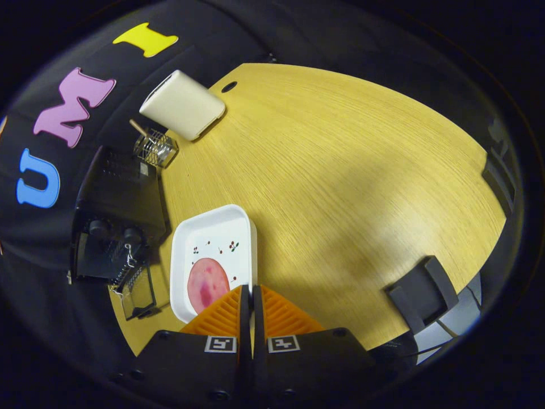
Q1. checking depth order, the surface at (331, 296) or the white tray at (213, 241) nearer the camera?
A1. the surface at (331, 296)

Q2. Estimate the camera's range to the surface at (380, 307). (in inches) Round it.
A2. 5 inches

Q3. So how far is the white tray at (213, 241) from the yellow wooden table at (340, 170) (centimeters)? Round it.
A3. 18 centimeters

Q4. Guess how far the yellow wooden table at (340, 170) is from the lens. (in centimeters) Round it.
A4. 21 centimeters

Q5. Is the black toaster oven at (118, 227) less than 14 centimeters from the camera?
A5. no

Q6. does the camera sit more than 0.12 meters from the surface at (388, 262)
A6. yes

